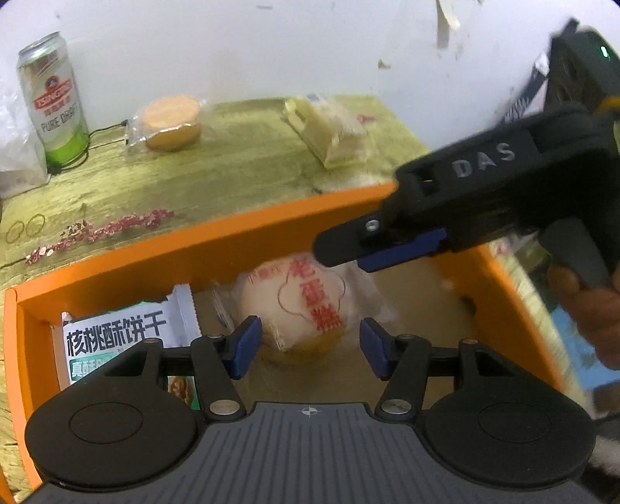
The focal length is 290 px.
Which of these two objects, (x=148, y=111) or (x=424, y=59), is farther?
(x=424, y=59)

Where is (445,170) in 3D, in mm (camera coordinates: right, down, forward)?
(41, -26, 80)

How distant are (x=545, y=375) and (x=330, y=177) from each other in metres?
0.289

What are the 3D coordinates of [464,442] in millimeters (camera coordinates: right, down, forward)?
(32, 39, 44)

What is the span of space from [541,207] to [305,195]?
0.220 metres

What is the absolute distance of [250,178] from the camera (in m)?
0.280

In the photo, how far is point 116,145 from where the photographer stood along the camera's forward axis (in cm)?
27.7

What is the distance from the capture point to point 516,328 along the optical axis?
0.194 metres

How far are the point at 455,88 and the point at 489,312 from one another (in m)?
0.508

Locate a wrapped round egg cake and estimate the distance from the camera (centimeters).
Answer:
[298, 302], 17.1 centimeters

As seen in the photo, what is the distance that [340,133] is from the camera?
0.277 m

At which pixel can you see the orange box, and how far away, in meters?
(193, 248), 0.172 meters

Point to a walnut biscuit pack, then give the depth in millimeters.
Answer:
(116, 333), 145 millimeters

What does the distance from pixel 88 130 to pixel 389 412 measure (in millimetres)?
429

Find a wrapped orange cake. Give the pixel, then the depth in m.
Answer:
(170, 124), 0.255 m

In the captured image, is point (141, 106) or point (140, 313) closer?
point (140, 313)

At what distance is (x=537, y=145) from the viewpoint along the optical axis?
2.45 inches

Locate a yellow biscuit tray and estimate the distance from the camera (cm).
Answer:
(333,131), 28.0 cm

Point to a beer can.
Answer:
[54, 97]

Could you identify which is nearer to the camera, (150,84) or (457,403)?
(457,403)

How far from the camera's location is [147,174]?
0.260m

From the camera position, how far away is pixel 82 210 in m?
0.221

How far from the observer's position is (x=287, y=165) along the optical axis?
0.301 m
